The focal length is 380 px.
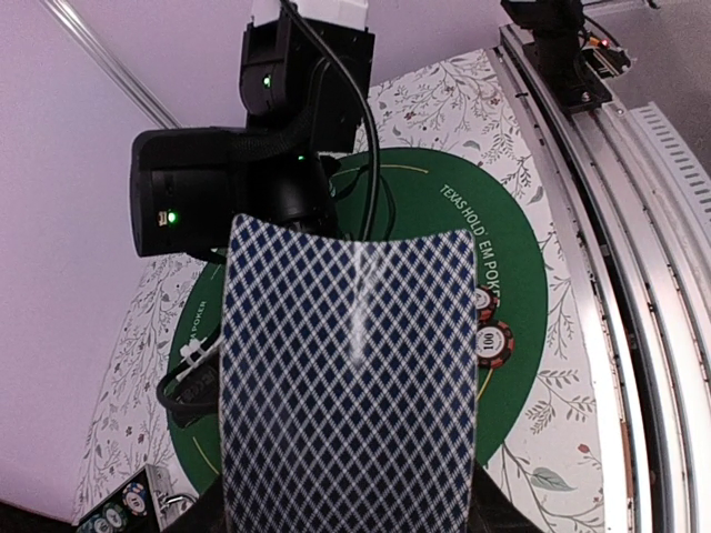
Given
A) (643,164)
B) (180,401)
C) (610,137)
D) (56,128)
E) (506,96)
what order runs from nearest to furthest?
(180,401) → (643,164) → (610,137) → (506,96) → (56,128)

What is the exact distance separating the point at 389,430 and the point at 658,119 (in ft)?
1.483

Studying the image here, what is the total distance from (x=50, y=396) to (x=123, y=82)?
66.2 centimetres

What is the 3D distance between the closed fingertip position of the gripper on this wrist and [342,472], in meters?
0.033

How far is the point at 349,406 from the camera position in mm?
68

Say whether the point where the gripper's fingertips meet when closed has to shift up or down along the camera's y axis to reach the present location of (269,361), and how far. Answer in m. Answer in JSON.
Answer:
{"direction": "up", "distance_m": 0.032}

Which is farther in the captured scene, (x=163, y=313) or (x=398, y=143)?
(x=163, y=313)

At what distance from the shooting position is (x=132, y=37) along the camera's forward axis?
61.0cm

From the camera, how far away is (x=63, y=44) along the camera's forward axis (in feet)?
1.779

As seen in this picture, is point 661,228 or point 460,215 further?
point 460,215

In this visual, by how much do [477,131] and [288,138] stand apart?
32.4cm

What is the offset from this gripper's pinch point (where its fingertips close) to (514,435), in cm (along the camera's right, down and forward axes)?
(11.7, 7.4, 14.4)

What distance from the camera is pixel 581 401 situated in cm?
22.6

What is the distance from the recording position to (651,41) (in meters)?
0.367

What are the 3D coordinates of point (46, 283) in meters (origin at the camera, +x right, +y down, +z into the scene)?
(-0.512, 0.038, 0.491)

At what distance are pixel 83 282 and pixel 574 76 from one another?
0.830 meters

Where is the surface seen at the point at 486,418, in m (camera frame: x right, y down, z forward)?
(0.100, 0.117, 0.255)

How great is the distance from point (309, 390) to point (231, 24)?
747 mm

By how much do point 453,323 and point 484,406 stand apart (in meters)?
0.223

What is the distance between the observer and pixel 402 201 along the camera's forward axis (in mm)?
427

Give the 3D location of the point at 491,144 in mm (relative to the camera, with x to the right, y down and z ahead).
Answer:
(164, -137, 413)

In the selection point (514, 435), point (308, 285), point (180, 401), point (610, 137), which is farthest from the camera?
point (610, 137)

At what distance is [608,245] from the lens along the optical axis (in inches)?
11.35

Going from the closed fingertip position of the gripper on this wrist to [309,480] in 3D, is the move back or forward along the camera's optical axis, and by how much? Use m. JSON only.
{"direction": "back", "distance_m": 0.031}

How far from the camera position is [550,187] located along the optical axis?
13.60 inches

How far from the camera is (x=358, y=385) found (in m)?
0.070

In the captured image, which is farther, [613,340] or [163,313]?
[163,313]
